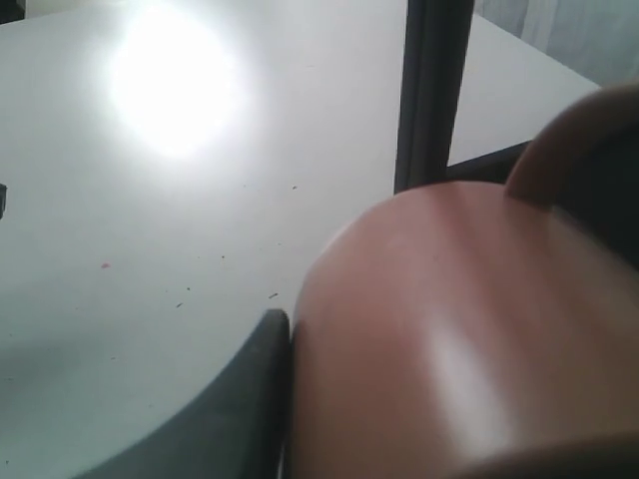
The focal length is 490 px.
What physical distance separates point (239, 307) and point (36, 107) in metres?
0.441

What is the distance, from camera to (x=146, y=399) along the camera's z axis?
33.1 centimetres

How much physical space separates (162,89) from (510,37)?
1.509 ft

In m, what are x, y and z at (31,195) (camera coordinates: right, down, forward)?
(-0.288, -0.023, 0.499)

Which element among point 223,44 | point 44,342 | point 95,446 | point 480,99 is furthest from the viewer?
point 223,44

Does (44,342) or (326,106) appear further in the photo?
(326,106)

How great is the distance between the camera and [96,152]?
0.545 meters

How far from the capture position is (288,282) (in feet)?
1.283

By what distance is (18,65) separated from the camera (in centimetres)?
72.7

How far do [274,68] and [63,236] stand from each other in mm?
339

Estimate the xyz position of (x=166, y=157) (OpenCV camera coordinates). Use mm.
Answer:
(-162, -65, 527)

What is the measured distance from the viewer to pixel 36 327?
38.2cm

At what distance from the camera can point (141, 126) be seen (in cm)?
57.6

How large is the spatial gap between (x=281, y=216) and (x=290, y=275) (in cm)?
7.1

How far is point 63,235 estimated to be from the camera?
1.487ft

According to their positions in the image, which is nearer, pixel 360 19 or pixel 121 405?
pixel 121 405

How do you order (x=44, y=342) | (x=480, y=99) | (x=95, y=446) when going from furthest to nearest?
(x=480, y=99), (x=44, y=342), (x=95, y=446)

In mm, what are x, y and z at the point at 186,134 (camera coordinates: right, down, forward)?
(-149, -94, 555)

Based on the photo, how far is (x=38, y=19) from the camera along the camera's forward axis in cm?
85.8

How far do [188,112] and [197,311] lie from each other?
0.295 m

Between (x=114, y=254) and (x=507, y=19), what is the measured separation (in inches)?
30.02

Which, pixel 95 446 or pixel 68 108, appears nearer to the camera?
pixel 95 446

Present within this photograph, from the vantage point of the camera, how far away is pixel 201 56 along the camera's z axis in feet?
2.277
